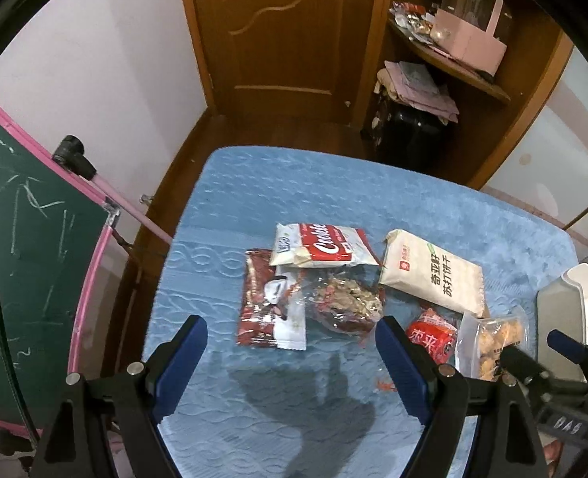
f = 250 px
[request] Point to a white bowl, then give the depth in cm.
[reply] I'd need a view that shows the white bowl, and this one doesn't.
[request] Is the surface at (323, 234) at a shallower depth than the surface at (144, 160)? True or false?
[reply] True
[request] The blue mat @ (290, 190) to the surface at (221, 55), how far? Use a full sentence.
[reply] The estimated distance from the surface at (221, 55) to the blue mat @ (290, 190) is 122.0 cm.
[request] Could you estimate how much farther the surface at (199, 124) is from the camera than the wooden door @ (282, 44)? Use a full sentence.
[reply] Taking the wooden door @ (282, 44) as the reference, the surface at (199, 124) is farther away by 30.4 cm.
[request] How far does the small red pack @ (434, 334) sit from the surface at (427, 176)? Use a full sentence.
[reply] A straight line from the surface at (427, 176) to the small red pack @ (434, 334) would be 18.7 cm long.
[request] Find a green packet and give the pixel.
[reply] I can't answer that: there isn't a green packet in the photo.
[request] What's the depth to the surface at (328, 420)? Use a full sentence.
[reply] The surface at (328, 420) lies at roughly 14.9 cm from the camera.
